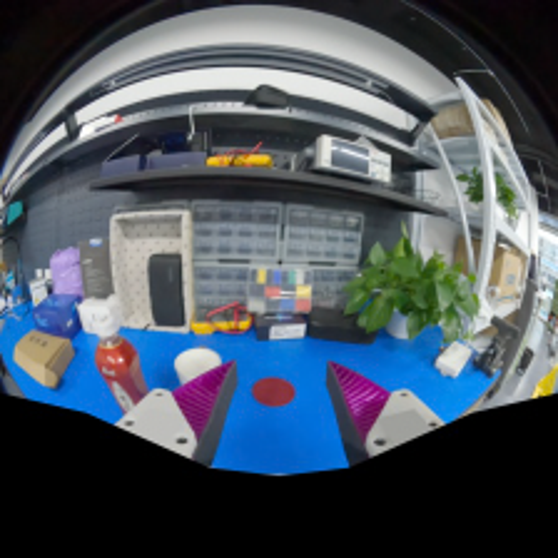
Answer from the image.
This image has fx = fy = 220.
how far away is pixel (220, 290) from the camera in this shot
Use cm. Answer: 67.5
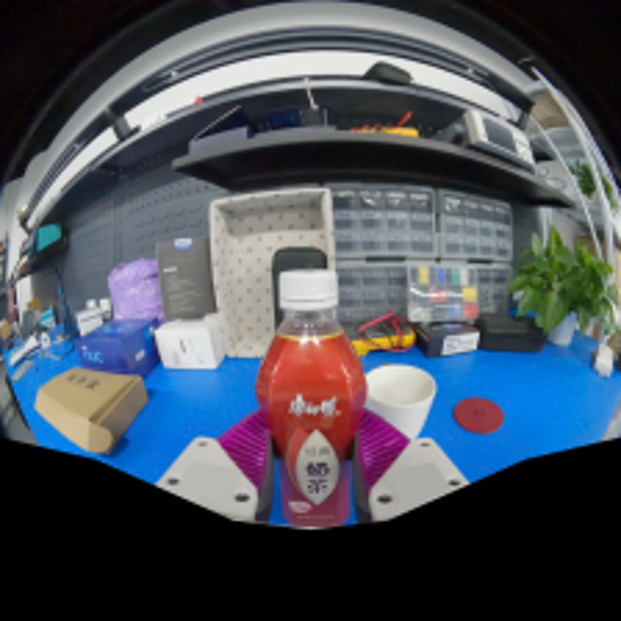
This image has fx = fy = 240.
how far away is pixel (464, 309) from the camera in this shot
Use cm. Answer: 50.0
